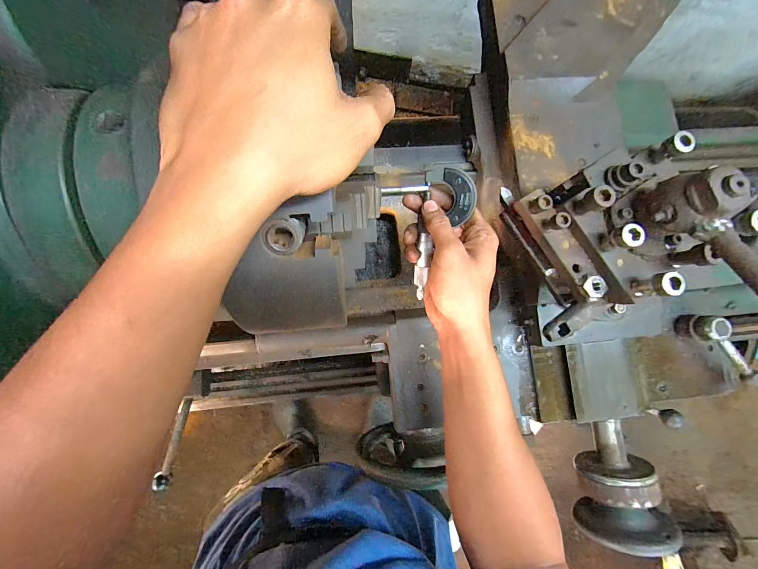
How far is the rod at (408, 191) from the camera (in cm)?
31.3
